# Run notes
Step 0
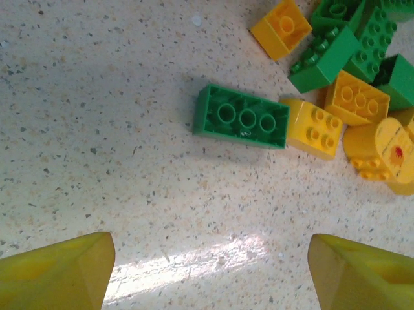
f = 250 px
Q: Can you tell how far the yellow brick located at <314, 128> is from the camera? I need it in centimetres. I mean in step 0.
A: Close to 19.4 cm.
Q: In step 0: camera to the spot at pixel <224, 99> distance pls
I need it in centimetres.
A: Roughly 17.2 cm from the viewpoint.
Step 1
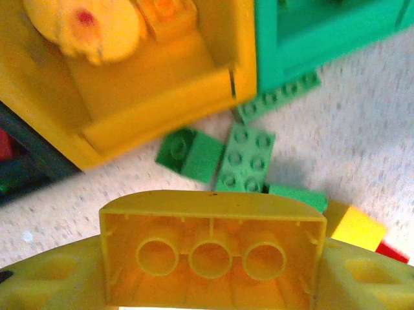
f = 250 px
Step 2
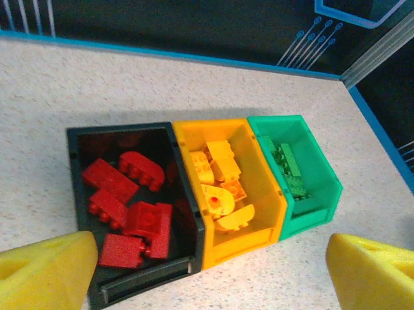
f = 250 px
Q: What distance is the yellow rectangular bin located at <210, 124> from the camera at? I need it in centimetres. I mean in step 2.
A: I'd say 34.7 cm.
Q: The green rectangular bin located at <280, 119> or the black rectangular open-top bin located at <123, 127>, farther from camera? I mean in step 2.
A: The green rectangular bin, it's more distant.
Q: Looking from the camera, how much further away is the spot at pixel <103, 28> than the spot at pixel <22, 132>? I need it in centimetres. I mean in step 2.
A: That's about 11.6 cm.
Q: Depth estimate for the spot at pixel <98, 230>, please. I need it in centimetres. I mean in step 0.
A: About 15.6 cm from the camera.
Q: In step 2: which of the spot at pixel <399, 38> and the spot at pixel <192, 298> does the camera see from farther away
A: The spot at pixel <399, 38> is further.
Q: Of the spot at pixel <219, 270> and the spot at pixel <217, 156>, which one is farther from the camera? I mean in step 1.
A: The spot at pixel <217, 156> lies farther out.
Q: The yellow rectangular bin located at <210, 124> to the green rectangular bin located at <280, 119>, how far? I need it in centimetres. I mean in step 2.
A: Around 12.9 cm.
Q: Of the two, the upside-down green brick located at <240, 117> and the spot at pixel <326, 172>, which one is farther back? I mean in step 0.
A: That's the spot at pixel <326, 172>.
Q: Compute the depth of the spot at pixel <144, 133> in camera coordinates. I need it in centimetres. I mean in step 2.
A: Looks like 30.6 cm.
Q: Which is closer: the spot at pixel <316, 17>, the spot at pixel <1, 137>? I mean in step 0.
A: The spot at pixel <1, 137> is nearer the lens.
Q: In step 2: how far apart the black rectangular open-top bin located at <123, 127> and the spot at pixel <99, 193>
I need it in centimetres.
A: They're about 8.1 cm apart.
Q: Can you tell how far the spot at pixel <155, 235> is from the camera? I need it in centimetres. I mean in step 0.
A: Depth: 16.8 cm.
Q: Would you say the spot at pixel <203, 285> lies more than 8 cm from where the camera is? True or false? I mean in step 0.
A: True
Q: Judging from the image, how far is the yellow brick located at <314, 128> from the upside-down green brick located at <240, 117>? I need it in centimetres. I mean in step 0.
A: That's roughly 6.2 cm.
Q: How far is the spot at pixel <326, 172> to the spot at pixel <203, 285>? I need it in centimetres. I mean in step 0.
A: Estimated: 14.1 cm.
